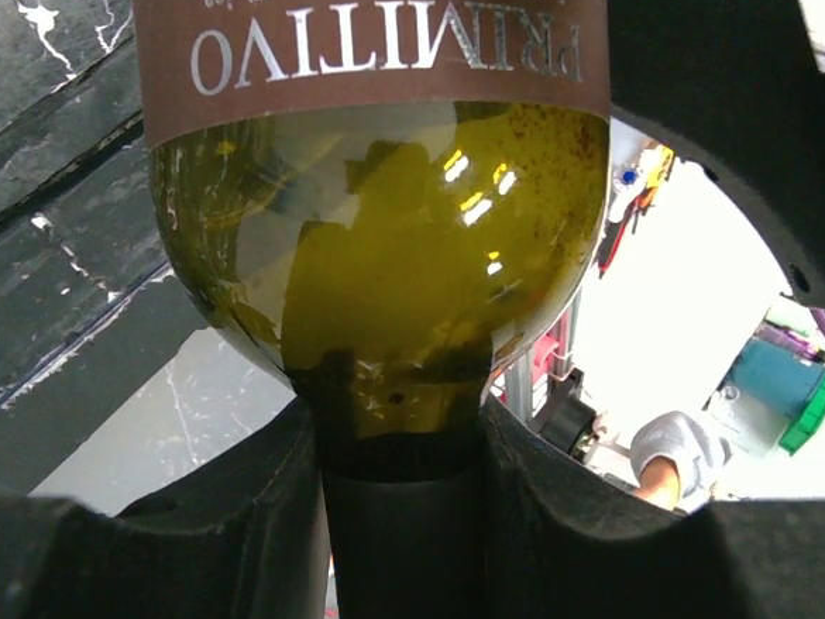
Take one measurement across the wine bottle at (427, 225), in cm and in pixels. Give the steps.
Real span ≈ 6.3 cm
Endpoints: (160, 225), (600, 225)
Span in pixels = 600 − 160 = 440 px
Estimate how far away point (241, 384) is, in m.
0.41
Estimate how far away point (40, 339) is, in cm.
28.0
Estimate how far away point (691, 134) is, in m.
0.13
